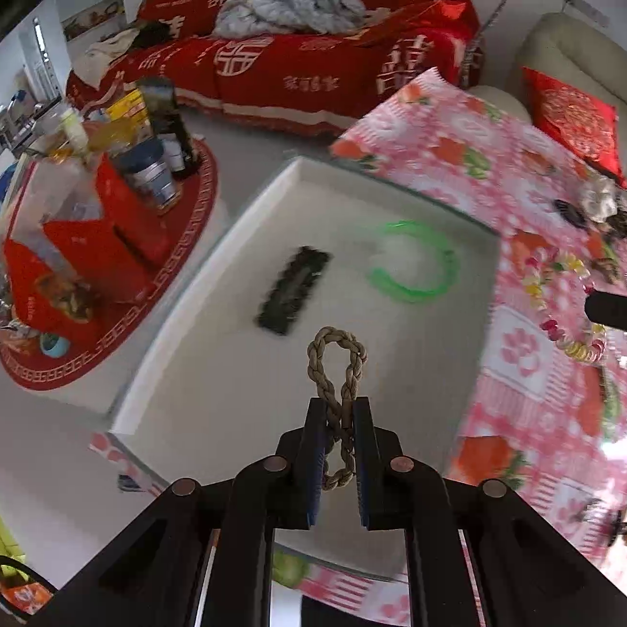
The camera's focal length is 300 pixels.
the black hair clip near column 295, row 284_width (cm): 2.7
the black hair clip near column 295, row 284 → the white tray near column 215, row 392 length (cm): 9.9
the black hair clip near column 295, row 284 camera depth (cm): 22.1
